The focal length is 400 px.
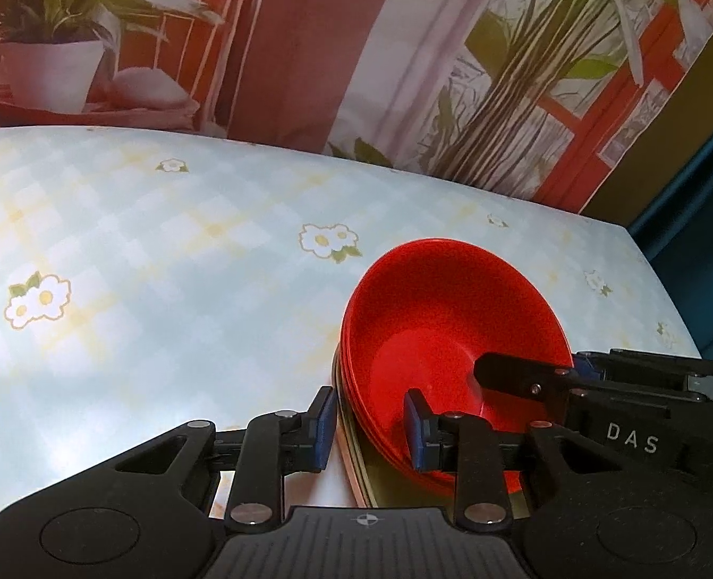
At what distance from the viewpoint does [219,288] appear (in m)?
0.227

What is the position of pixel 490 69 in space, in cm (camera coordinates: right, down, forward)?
(13.9, -23.5, 35.9)

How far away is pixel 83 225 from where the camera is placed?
0.713 ft

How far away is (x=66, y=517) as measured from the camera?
0.047 meters

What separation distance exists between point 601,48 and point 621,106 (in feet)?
0.319

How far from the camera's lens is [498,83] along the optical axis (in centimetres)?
37.2

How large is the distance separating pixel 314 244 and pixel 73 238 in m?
0.168

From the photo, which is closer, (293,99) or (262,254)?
(262,254)

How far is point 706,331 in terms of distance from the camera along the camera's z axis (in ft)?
1.351

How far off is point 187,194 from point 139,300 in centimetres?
9.7

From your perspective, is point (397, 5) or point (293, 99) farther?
point (293, 99)

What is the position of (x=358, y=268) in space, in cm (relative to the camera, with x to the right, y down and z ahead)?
(0.1, -1.4, 27.5)

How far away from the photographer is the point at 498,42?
1.094 ft

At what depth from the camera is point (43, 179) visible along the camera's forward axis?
0.226 metres

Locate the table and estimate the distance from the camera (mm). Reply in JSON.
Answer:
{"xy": [163, 273], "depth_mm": 220}

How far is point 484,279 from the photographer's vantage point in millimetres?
197

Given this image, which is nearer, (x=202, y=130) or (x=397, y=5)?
(x=397, y=5)

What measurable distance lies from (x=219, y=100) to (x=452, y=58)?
0.802 feet
